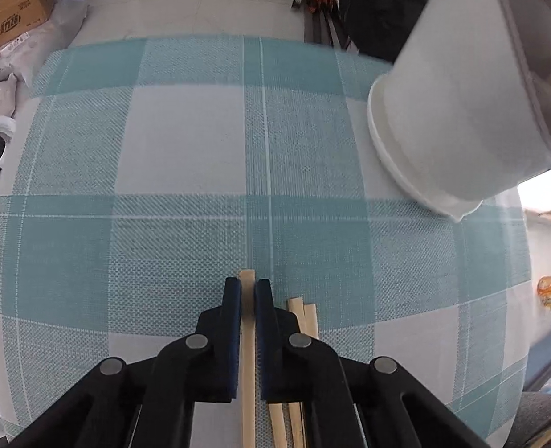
(1) Tell me how far into the scene the spot at (235, 305) sits, measured from the camera. [inches]
Solution: 3.7 inches.
(2) Pick the nearer of the spot at (386, 107) and the spot at (121, 2).
Solution: The spot at (386, 107).
(3) Let me know the depth of the spot at (246, 243). [inches]
Solution: 5.2 inches.
(4) Determine the distance from the spot at (235, 305) to the spot at (246, 243). [inches]
Solution: 1.7 inches.
(5) Between the spot at (150, 40) and the spot at (121, 2), how far is it (inches)?
Solution: 37.1 inches.
